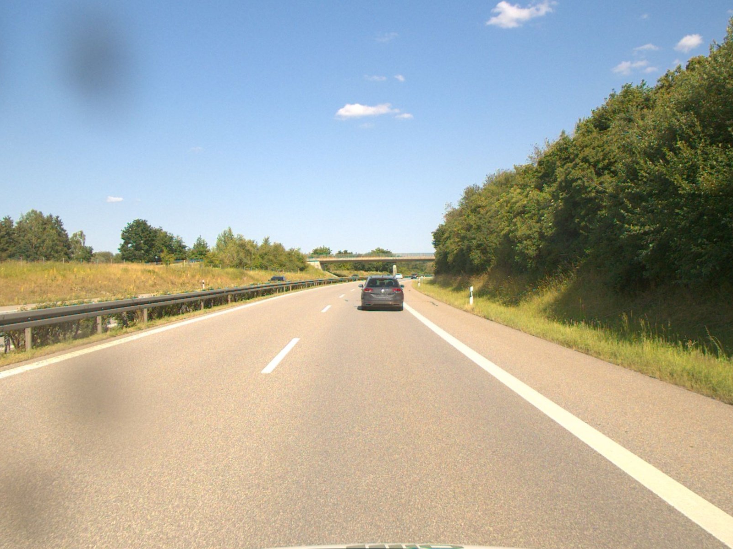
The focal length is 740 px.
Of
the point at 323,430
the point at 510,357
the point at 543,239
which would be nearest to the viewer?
the point at 323,430

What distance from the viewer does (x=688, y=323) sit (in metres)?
19.4

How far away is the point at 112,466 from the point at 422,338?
12.2 m

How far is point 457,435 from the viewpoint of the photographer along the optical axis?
7.08m

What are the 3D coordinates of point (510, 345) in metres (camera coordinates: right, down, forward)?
(3.17, 1.49, 16.28)

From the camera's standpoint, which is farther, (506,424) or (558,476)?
(506,424)

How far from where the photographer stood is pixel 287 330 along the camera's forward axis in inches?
756

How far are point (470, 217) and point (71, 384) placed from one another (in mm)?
62128

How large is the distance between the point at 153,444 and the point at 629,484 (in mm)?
3924

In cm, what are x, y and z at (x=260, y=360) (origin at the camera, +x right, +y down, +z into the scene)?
(-183, 142, 1275)

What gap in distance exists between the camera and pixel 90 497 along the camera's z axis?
4.93 meters

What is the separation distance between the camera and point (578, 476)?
5.75m

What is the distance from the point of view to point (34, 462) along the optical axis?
5865mm

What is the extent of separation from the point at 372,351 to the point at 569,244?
23652 mm

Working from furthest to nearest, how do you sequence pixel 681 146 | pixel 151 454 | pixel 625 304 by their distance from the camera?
1. pixel 625 304
2. pixel 681 146
3. pixel 151 454

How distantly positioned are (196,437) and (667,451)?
13.9 feet

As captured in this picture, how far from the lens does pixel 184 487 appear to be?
5171 mm

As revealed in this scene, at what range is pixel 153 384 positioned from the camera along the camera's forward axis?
32.4 ft

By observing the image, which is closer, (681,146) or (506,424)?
(506,424)

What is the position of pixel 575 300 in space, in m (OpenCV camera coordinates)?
(8.55, 1.03, 30.30)

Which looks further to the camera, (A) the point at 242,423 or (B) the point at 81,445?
(A) the point at 242,423

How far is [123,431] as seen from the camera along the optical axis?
22.9 ft

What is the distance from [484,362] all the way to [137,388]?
241 inches
